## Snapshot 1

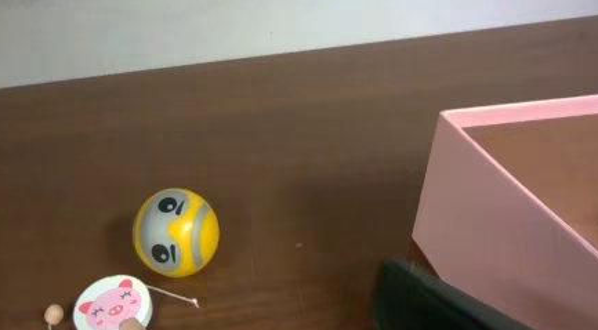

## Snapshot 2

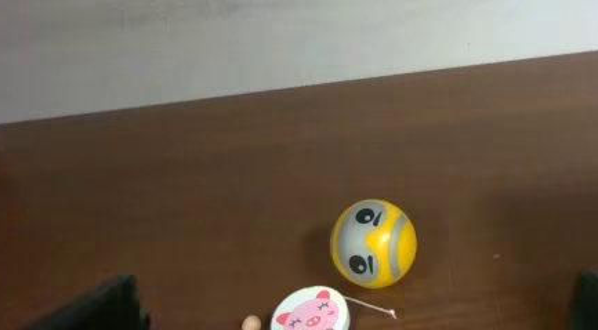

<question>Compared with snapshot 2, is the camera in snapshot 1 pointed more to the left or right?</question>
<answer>right</answer>
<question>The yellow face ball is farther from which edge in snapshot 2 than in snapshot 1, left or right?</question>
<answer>left</answer>
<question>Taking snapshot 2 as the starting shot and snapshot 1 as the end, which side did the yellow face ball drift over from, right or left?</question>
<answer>right</answer>
